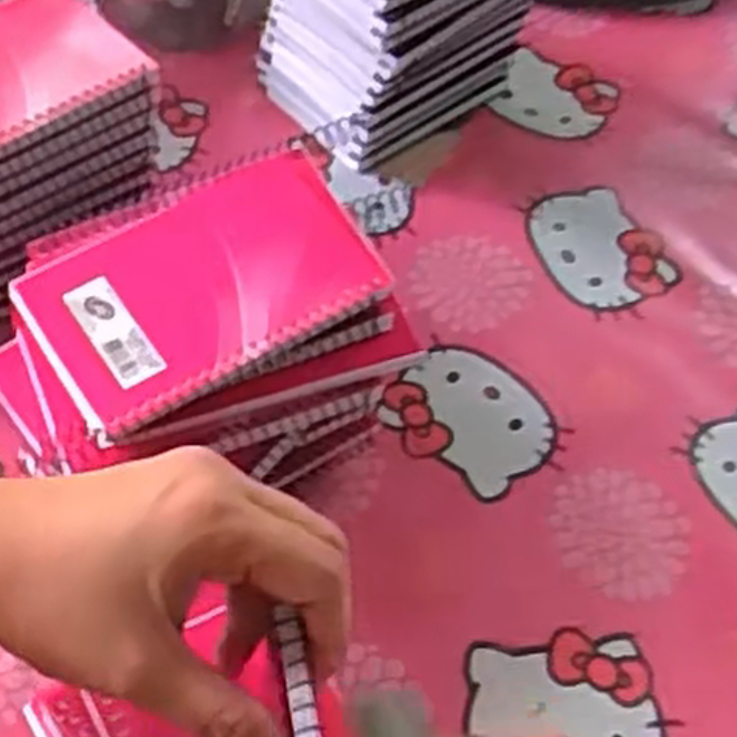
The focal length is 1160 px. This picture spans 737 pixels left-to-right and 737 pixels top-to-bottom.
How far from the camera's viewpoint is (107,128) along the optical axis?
0.51 metres

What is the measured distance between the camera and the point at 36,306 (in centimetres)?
44.9

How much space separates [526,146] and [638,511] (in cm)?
24.1

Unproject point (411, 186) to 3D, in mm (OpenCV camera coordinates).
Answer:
(24, -105, 668)

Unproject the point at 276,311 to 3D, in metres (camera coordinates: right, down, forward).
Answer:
(-0.036, -0.023, 0.451)

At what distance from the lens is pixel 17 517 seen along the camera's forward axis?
0.34 metres

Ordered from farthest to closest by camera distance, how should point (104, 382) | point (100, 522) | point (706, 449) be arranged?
point (706, 449) → point (104, 382) → point (100, 522)

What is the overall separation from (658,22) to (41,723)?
587mm

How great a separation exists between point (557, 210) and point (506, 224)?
0.03 m

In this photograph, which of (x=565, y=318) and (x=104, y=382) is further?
(x=565, y=318)

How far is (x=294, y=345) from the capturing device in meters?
0.46

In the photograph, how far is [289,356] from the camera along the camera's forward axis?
45.8 cm

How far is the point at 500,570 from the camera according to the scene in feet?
1.76

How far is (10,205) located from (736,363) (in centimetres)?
37.5

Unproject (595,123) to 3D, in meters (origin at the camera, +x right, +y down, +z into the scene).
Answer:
(0.134, -0.149, 0.714)

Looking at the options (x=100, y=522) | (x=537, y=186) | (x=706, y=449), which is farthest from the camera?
(x=537, y=186)

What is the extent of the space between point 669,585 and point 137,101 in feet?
1.06

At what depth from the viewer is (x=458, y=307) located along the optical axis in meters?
0.61

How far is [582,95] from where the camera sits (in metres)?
0.72

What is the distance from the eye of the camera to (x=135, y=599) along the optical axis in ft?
1.07

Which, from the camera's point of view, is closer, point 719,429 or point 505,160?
point 719,429

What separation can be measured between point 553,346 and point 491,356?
0.113 feet

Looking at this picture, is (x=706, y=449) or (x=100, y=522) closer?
(x=100, y=522)
